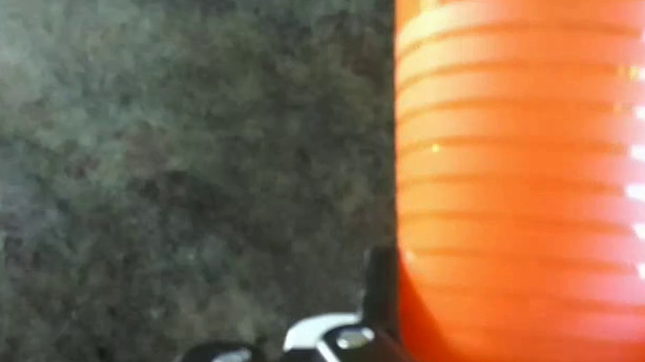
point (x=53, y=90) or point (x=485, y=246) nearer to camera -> Point (x=485, y=246).
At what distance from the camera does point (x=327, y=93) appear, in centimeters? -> 20.8 cm.
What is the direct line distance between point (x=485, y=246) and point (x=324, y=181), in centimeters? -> 7.7 cm.
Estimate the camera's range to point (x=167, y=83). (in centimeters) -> 21.5 cm.
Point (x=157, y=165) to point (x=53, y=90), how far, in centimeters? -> 3.7 cm.
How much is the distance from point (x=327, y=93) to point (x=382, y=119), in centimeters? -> 1.7 cm.
